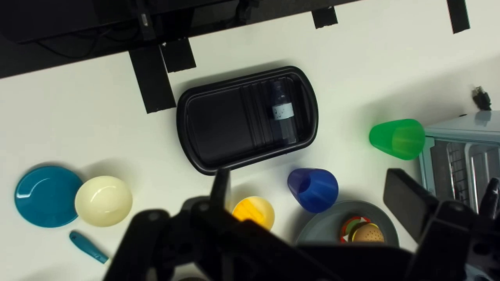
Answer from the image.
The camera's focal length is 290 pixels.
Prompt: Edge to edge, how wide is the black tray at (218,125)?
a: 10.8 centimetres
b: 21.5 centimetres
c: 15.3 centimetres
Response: c

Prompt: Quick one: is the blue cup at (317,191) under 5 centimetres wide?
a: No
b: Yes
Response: a

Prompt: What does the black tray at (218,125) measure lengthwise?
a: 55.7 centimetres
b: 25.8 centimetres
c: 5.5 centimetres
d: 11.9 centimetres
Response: b

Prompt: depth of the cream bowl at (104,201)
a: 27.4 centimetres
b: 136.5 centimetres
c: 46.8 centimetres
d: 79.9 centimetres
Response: c

